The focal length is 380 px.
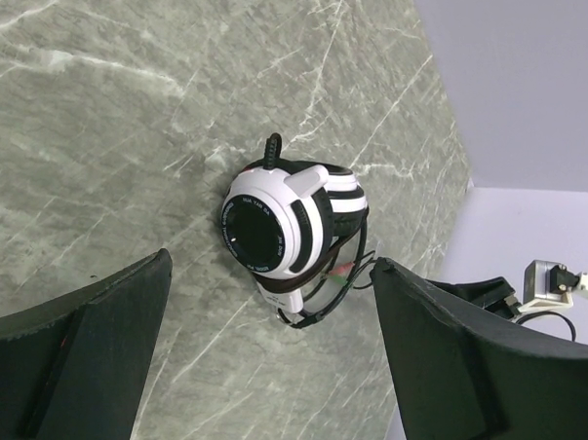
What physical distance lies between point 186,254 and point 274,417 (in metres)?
0.238

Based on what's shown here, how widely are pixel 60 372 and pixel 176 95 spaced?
0.859 ft

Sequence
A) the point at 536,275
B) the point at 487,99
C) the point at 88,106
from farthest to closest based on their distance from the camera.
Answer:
1. the point at 487,99
2. the point at 536,275
3. the point at 88,106

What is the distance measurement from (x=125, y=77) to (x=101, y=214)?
0.327ft

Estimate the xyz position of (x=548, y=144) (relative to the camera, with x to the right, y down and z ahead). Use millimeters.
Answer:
(475, -141, 713)

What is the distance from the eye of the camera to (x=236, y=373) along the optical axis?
384mm

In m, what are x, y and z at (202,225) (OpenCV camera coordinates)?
(-0.080, 0.005, 0.333)

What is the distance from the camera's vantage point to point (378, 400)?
64.1 cm

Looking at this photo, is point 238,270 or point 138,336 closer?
point 138,336

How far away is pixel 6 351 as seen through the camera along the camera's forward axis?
63 mm

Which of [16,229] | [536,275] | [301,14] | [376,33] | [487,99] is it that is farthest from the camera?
[487,99]

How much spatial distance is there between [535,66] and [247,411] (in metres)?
0.639

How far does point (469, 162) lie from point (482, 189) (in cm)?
10.1

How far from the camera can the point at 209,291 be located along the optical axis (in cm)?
34.7

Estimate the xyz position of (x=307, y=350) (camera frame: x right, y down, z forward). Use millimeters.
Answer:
(17, 162, 471)

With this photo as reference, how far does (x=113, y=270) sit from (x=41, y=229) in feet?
0.188

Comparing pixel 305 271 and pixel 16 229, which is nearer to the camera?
pixel 16 229

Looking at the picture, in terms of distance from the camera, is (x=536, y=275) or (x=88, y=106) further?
(x=536, y=275)

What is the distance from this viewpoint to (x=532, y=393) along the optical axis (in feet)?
0.180

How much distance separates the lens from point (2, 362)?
0.206 feet

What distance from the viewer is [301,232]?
292 mm

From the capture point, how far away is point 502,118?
0.706 metres

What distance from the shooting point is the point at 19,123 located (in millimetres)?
225
